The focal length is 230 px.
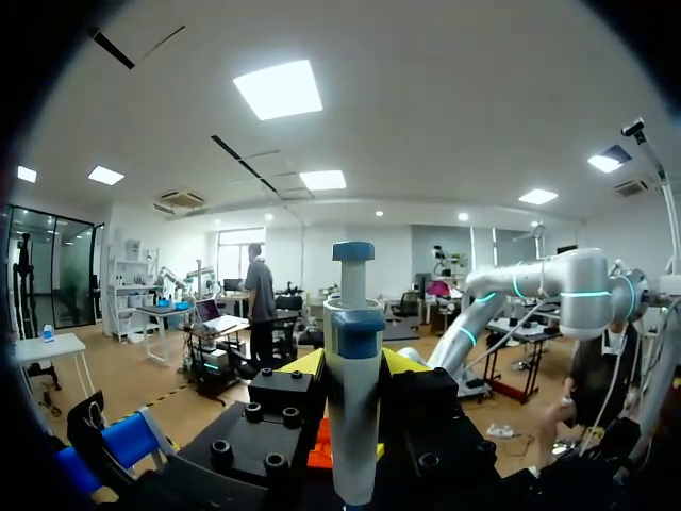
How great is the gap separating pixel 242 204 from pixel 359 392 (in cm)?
453.4

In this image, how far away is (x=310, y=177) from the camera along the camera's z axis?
293.9 centimetres

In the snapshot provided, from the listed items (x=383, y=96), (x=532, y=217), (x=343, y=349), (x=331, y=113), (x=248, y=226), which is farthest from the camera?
(x=248, y=226)

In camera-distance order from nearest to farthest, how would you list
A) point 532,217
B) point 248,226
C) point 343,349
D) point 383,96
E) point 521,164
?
point 343,349, point 383,96, point 521,164, point 532,217, point 248,226

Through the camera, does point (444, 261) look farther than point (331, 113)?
Yes

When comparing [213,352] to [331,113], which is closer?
[331,113]

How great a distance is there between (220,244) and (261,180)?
132.17 inches

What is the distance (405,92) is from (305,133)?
107.8 cm

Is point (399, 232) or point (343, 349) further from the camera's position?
point (399, 232)

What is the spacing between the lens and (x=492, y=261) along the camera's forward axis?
5256 millimetres

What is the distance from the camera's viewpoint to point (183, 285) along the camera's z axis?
7.137 ft

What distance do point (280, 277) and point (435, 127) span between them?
451.3 centimetres

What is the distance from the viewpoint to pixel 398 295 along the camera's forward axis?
203.82 inches

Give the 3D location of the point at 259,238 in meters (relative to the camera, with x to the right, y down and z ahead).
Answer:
(-2.351, -0.704, 5.384)

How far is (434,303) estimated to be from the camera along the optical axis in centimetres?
464.2

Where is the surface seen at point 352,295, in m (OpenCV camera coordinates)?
(0.000, 0.011, 0.088)

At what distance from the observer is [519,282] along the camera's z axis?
443mm

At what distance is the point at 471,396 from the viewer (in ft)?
6.059

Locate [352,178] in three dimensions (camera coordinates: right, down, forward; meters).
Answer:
(0.016, -1.288, 3.123)

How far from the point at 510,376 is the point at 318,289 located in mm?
4203

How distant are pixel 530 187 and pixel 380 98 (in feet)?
9.683

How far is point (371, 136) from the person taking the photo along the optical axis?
2.060 meters

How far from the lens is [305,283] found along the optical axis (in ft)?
16.936
